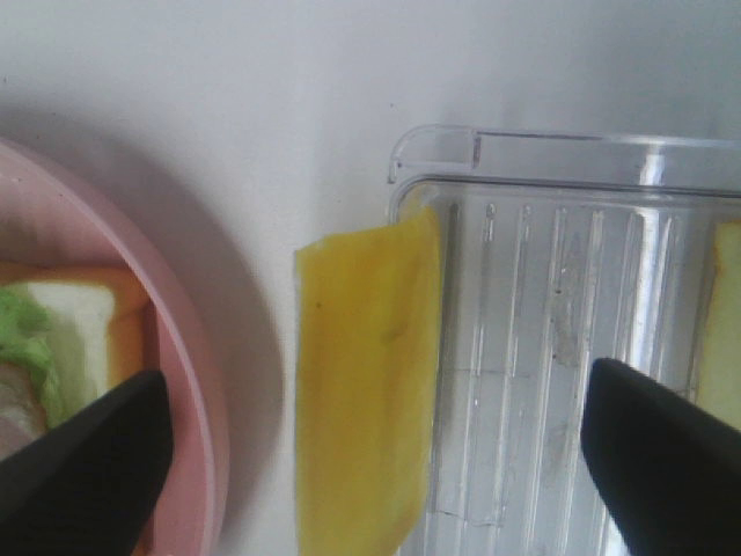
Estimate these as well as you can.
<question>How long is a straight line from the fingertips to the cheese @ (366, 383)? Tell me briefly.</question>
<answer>Distance from the fingertips to the cheese @ (366, 383): 12 mm.</answer>
